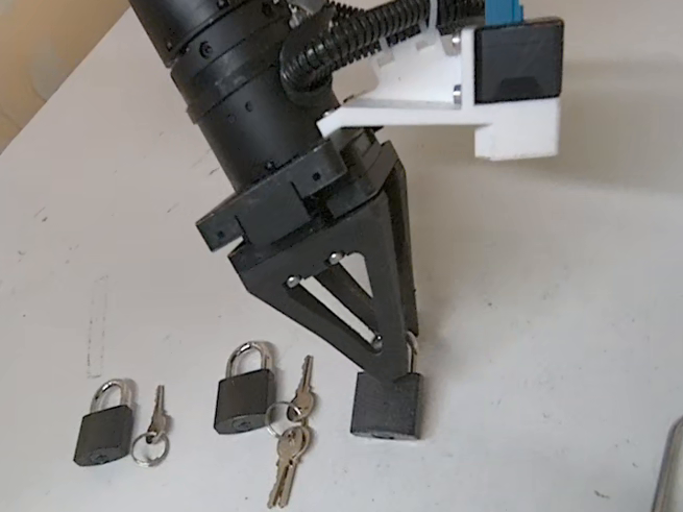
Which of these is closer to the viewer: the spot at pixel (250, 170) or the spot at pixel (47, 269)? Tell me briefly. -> the spot at pixel (250, 170)
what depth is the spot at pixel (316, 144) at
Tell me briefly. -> Looks like 0.286 m.
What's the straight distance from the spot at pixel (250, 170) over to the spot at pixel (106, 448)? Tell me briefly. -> It's about 0.185 m.
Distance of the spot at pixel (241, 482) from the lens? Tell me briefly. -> About 0.341 m.
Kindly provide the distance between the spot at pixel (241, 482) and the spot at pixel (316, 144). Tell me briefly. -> It comes to 0.163 m.
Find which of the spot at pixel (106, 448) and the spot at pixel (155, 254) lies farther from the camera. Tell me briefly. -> The spot at pixel (155, 254) is the farther one.
